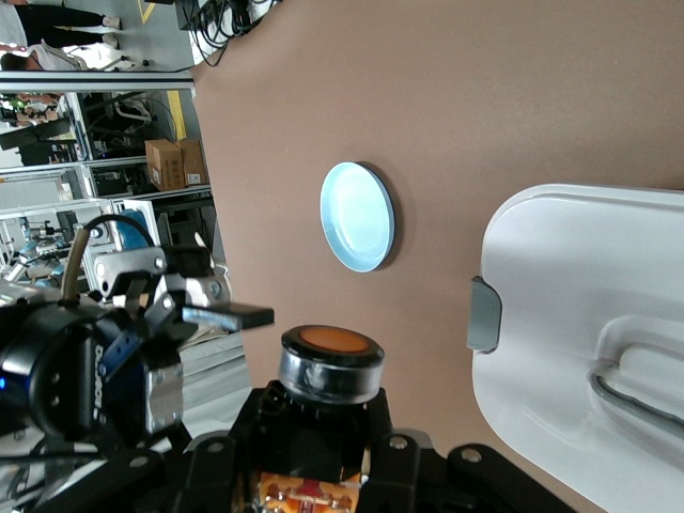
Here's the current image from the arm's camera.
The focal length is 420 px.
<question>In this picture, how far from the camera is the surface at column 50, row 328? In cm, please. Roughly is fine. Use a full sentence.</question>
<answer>From where the picture was taken, the surface at column 50, row 328 is about 24 centimetres away.</answer>
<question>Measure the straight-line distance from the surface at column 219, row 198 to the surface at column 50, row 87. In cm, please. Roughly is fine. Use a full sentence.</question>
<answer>Measured in 3D, the distance from the surface at column 219, row 198 to the surface at column 50, row 87 is 46 centimetres.</answer>
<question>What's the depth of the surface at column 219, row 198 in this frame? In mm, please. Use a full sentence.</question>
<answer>The surface at column 219, row 198 appears at a camera distance of 1191 millimetres.</answer>
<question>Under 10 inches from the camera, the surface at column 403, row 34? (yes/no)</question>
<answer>No</answer>
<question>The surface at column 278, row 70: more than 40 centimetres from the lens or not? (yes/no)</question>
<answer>Yes</answer>
